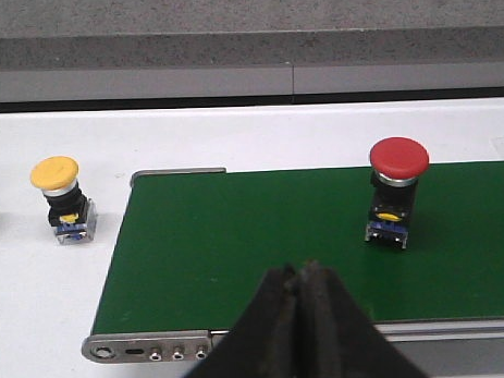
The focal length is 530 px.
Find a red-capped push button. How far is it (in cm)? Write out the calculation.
Position in the image: (400, 158)
Edge pixels: (370, 159), (428, 159)
Size in the image = 428 - 370 = 58 px
Physical size ≈ 3.7 cm
Distance = focal length × physical size / size in the image = 530 × 3.7 / 58 = 33.8 cm
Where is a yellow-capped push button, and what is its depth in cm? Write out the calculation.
Position in the image: (56, 172)
Edge pixels: (32, 173), (77, 173)
Size in the image = 77 - 32 = 45 px
Physical size ≈ 3.6 cm
Distance = focal length × physical size / size in the image = 530 × 3.6 / 45 = 42.4 cm
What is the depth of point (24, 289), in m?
0.448
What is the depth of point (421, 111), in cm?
61.8
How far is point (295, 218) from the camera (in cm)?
40.8
